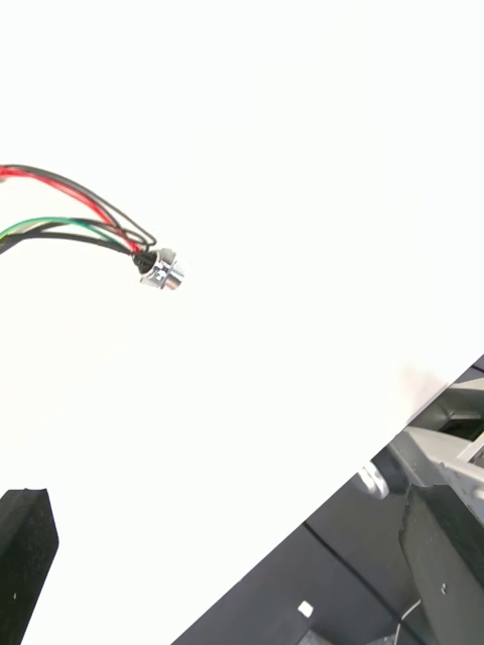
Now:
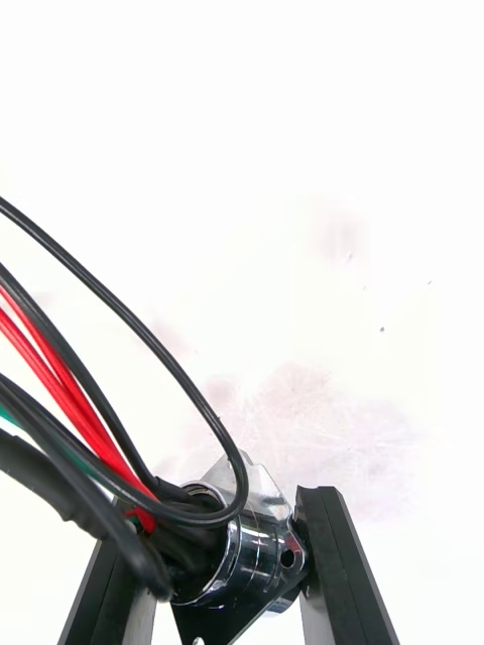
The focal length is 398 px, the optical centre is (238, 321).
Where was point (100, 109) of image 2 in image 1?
[65, 116]
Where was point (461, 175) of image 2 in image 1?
[210, 145]
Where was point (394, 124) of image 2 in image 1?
[180, 125]
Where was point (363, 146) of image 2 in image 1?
[168, 133]
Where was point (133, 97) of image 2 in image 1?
[78, 112]
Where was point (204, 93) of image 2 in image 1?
[104, 111]
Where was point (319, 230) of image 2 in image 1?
[153, 164]
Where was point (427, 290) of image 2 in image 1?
[202, 191]
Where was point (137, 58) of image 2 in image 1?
[79, 98]
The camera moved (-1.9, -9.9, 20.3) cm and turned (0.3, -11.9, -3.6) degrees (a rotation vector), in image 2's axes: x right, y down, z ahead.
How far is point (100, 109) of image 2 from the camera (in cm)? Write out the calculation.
In image 1: (65, 116)
Lens distortion: small
Corrected for the turn = (65, 116) rotated by (-0.3, 11.9, 3.6) degrees = (169, 124)
Shift in x = 169 - 100 = 69 px
Pixels from centre = 169 - 238 = -69 px
Depth = (focal length · move right - pixels from centre · move ahead) / shift = (398 · (-1.9) - (-69) · 20.3) / 69 = (-756.2 - (-1400.7)) / 69 = 644.5 / 69 = 9.3 cm
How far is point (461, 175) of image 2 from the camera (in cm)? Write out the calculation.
In image 1: (210, 145)
Lens distortion: small
Corrected for the turn = (210, 145) rotated by (-0.3, 11.9, 3.6) degrees = (304, 147)
Shift in x = 304 - 461 = -157 px
Pixels from centre = 304 - 238 = 66 px
Depth = (focal length · move right - pixels from centre · move ahead) / shift = (398 · (-1.9) - 66 · 20.3) / (-157) = (-756.2 - 1339.8) / (-157) = -2096 / (-157) = 13.4 cm
